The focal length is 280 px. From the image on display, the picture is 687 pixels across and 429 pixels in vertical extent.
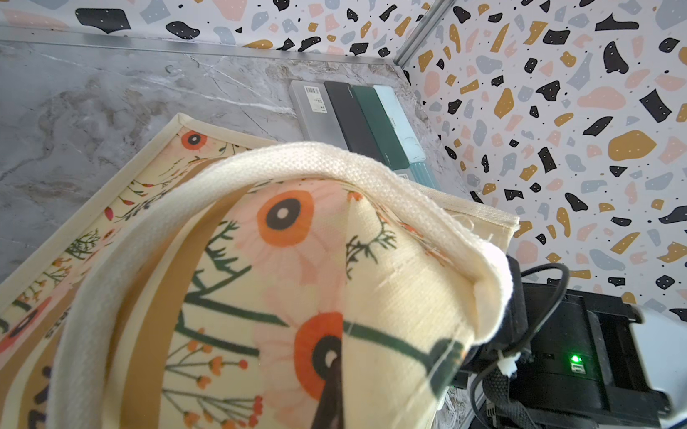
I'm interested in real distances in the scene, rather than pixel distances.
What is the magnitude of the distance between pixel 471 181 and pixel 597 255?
330 millimetres

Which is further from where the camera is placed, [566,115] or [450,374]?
[566,115]

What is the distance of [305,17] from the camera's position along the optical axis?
1.841 ft

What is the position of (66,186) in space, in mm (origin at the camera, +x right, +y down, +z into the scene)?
(-302, -29, 320)

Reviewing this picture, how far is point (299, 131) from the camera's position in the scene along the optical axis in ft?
1.689

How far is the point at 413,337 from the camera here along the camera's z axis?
0.251 ft

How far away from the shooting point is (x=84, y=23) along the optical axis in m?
0.402

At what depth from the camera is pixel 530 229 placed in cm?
71.4

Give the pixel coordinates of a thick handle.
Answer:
[306,162]

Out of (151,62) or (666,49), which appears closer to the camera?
(151,62)

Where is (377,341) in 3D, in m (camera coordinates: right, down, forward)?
(0.010, 0.033, 0.077)

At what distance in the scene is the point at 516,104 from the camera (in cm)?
65.8

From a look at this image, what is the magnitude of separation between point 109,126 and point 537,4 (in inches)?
31.61

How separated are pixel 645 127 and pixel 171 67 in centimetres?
85.2

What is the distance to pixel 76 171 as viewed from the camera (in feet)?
1.081

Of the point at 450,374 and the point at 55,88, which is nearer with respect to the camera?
the point at 450,374

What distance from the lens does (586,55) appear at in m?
0.548

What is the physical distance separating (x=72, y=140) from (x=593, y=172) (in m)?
0.902
